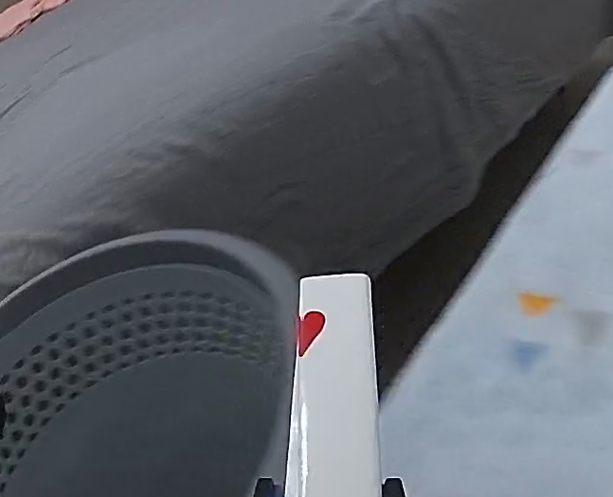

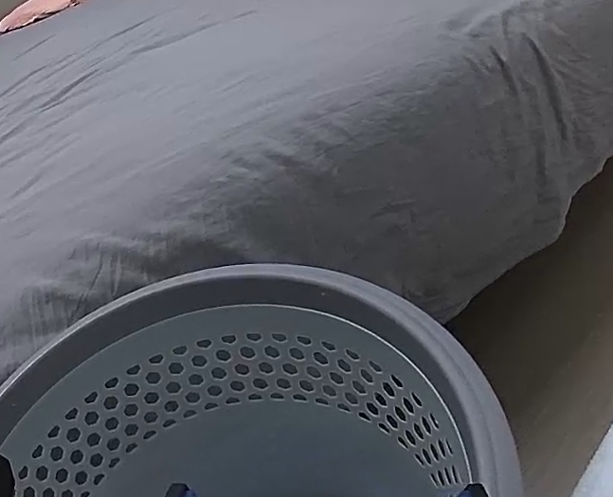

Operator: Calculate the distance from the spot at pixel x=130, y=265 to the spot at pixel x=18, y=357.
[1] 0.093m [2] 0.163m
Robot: 1
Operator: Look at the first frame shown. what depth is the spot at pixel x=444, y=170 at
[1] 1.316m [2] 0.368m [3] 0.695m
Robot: 3
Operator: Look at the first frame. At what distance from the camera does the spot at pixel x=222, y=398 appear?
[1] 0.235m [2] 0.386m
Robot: 2
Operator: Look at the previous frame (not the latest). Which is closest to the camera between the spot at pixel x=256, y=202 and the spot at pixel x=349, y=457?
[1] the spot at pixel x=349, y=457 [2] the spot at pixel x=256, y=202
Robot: 1
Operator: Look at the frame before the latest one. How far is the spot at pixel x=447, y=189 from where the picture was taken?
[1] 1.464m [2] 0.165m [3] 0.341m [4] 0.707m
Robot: 4
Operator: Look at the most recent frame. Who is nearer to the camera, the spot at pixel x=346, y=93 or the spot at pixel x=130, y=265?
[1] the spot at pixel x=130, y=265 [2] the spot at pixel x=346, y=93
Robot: 1
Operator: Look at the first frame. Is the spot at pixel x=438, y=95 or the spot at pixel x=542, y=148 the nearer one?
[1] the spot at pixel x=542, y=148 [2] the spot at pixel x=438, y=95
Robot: 2
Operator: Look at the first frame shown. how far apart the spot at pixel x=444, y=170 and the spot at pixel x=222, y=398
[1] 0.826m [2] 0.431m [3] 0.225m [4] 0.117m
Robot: 2
